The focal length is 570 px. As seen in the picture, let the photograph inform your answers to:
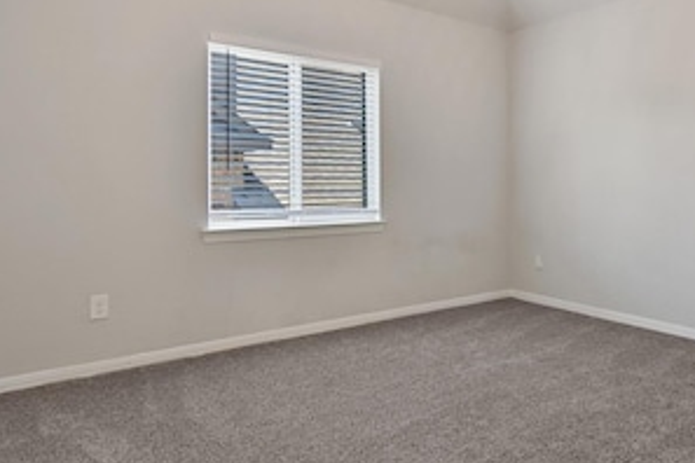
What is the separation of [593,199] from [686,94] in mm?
1056

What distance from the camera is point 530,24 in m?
4.57

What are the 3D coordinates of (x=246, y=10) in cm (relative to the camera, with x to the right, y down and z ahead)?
(-58, -142, 376)

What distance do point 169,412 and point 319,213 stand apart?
173 centimetres

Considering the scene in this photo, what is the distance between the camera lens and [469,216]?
4722mm

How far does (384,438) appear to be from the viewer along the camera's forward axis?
2.43 m

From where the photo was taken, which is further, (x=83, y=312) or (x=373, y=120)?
(x=373, y=120)

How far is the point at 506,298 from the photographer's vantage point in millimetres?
4860

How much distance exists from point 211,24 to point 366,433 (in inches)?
102

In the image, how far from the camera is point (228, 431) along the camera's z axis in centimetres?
264

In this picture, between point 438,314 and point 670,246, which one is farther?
point 438,314

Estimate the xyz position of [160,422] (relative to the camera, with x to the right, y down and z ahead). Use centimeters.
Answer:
(-76, 81, 280)

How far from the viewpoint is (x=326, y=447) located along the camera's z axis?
2.40m

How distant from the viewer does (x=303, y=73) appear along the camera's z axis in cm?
408

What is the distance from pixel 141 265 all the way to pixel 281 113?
4.22ft

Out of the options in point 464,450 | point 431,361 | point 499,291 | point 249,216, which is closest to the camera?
point 464,450

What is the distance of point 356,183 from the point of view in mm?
4368

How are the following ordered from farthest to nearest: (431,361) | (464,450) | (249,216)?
1. (249,216)
2. (431,361)
3. (464,450)

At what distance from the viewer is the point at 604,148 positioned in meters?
3.99

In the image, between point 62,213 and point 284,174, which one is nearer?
point 62,213

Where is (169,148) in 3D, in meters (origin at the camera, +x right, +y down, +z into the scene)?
(-0.98, -0.51, 3.64)

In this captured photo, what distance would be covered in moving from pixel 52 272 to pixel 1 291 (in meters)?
0.22

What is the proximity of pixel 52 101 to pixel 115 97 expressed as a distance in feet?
0.95
